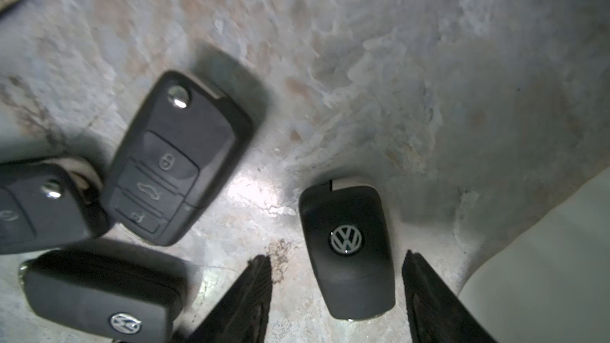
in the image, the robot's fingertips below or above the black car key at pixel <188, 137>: Below.
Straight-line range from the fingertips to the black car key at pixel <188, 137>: 0.08 metres.
